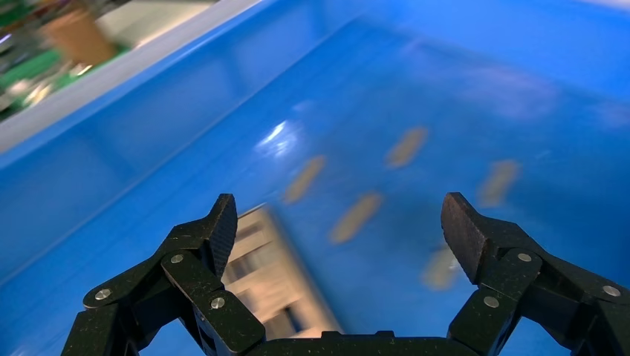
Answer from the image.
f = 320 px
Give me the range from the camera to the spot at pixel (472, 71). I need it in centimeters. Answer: The camera sees the spot at pixel (472, 71) at a depth of 30.8 centimeters.
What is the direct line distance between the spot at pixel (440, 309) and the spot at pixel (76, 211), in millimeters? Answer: The Euclidean distance from the spot at pixel (440, 309) to the spot at pixel (76, 211) measures 244 millimeters.
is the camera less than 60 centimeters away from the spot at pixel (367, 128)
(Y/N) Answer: Y
